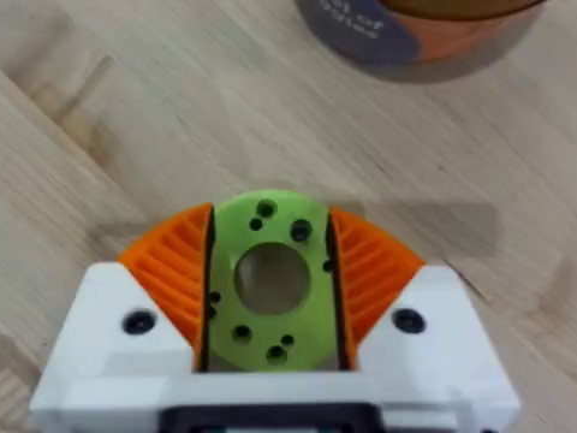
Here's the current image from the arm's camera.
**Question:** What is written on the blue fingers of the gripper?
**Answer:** The fingers are orange, with no visible writing.

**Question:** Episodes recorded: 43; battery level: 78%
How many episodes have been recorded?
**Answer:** 43 episodes have been recorded.

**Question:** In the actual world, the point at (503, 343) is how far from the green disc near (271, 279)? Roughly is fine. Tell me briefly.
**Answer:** Roughly 0.12 metres.

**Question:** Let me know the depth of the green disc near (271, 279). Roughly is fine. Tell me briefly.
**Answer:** About 0.23 metres from the camera.

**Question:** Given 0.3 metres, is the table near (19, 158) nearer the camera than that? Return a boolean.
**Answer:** True

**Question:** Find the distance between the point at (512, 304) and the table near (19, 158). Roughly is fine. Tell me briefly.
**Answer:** About 0.27 metres, straight-line.

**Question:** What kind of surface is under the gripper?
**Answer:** It is a light wooden surface with visible grain.

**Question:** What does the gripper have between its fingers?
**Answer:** A green disc with a round central hole.

